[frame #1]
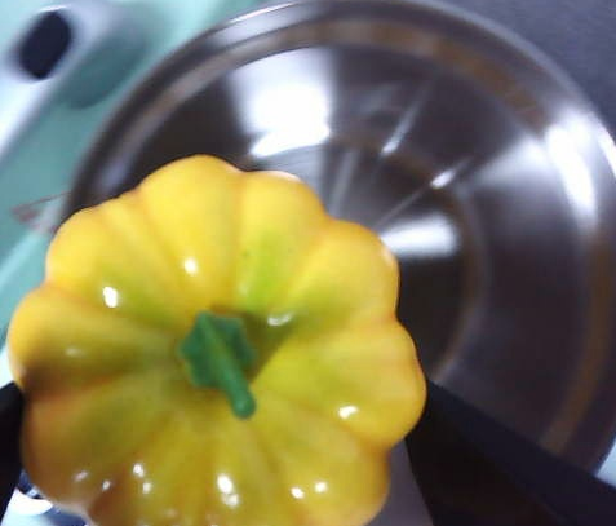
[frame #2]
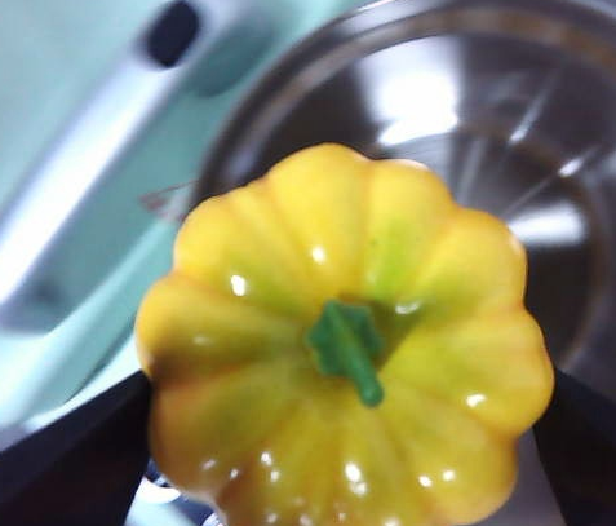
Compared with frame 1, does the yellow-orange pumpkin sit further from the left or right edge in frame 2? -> left
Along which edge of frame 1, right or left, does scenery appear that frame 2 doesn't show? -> right
